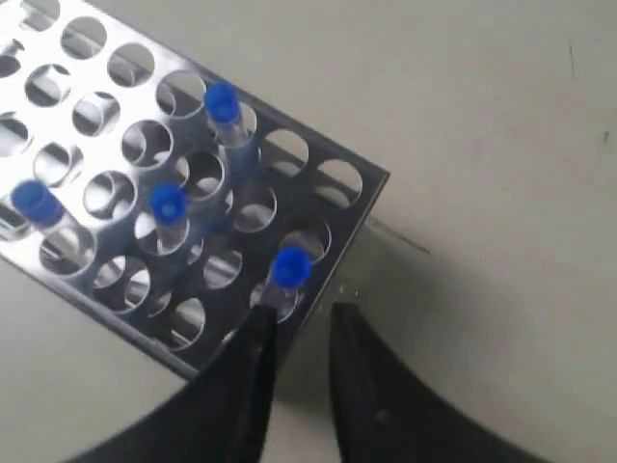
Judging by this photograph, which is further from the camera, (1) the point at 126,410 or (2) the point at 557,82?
(2) the point at 557,82

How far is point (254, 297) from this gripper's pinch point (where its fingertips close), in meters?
0.07

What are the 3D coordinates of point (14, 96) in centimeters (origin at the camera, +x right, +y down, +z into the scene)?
(-12.6, -4.9, 20.6)

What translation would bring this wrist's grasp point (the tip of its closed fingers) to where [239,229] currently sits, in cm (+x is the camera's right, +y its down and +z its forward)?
(-2.7, -2.5, 7.2)

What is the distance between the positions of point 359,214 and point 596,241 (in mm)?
177

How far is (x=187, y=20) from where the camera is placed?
0.32 metres

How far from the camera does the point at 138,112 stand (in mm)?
205

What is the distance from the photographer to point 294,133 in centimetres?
20.5

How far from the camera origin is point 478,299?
273 mm

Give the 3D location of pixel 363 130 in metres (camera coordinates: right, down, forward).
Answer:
(0.036, -0.051, 0.299)

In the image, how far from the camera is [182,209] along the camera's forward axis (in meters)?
0.16

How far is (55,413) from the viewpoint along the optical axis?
0.820 ft

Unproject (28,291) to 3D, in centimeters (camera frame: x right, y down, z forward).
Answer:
(-15.5, 4.5, 26.8)

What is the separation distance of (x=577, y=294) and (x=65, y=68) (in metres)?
0.29

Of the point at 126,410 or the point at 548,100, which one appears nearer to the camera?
the point at 126,410

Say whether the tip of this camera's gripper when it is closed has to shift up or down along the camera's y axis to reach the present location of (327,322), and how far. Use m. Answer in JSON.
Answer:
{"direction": "down", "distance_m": 0.031}

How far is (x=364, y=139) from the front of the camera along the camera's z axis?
0.978 ft

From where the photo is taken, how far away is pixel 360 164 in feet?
0.65

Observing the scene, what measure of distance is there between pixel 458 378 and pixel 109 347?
191 millimetres

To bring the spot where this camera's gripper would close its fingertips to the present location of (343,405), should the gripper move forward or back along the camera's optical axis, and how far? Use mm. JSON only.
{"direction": "back", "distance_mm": 23}

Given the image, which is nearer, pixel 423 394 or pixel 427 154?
pixel 423 394

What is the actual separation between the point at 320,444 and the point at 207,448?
0.21m

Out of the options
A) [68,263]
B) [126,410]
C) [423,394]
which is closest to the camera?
[423,394]

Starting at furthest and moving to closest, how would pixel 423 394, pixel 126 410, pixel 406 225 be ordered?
pixel 406 225, pixel 126 410, pixel 423 394

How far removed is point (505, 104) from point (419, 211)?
3.71 inches

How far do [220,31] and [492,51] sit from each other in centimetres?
18.1

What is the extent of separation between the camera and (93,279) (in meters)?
0.19
